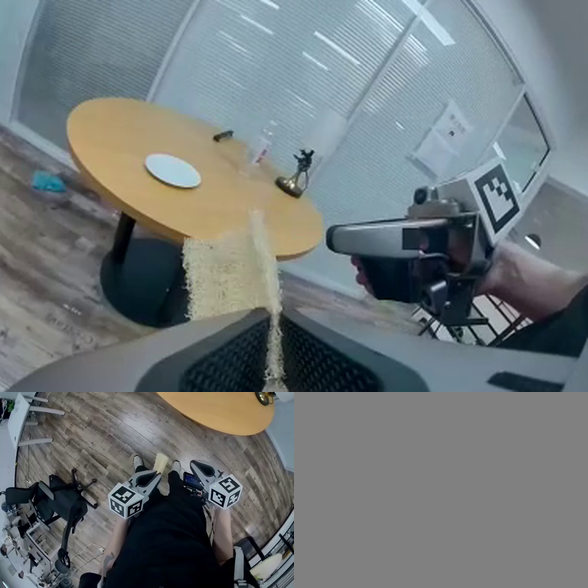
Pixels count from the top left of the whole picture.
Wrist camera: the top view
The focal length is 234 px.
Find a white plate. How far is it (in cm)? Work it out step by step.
Location: (173, 169)
Opposite edges: (146, 158), (198, 184)
Apparent size = √((198 − 146)² + (184 − 158)²) = 58 px
Physical size ≈ 16.2 cm
Distance from the camera = focal length × physical size ÷ apparent size = 234 × 16.2 ÷ 58 = 65.4 cm
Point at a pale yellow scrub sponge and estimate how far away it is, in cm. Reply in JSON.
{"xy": [225, 270], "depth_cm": 12.6}
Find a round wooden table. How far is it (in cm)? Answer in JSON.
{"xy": [240, 214], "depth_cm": 64.2}
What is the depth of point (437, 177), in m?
1.591
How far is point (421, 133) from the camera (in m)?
1.457
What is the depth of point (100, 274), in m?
0.970
